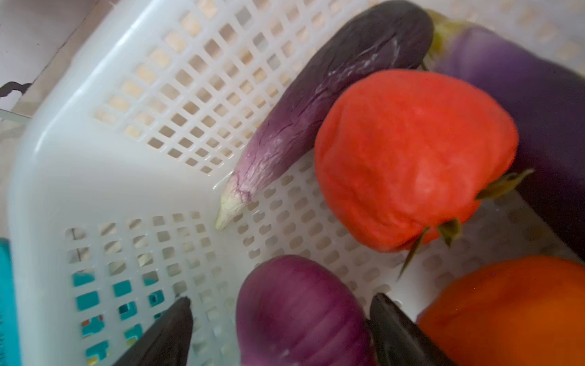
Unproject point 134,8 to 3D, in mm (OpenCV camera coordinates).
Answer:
(-66, -68, 91)

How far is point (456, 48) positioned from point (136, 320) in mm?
199

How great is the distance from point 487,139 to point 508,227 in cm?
7.8

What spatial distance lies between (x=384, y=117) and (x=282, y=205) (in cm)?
10.2

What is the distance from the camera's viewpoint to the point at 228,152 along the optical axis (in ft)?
0.550

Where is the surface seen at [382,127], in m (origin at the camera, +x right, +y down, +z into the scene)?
(0.030, -0.018, 0.080)

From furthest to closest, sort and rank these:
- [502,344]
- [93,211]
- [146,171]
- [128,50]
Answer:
[146,171], [93,211], [128,50], [502,344]

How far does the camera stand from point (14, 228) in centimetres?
9.7

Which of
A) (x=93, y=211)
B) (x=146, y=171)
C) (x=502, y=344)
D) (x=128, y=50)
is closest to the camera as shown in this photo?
(x=502, y=344)

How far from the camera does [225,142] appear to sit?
159 mm

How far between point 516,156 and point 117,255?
7.33 inches

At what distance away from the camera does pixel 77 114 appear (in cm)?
10.5

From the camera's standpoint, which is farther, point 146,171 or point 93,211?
point 146,171

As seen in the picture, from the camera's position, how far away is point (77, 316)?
94 millimetres

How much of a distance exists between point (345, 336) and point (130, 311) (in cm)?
10.0

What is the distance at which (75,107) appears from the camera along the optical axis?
0.103m

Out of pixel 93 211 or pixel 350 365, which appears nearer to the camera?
pixel 350 365

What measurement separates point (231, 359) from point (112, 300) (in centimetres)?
7.1

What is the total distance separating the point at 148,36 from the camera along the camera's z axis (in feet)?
0.316

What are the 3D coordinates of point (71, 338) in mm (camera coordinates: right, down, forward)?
(-89, 59, 90)

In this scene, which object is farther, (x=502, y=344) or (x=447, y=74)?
(x=447, y=74)

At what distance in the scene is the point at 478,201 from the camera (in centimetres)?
7.9

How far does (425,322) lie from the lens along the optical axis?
0.321ft
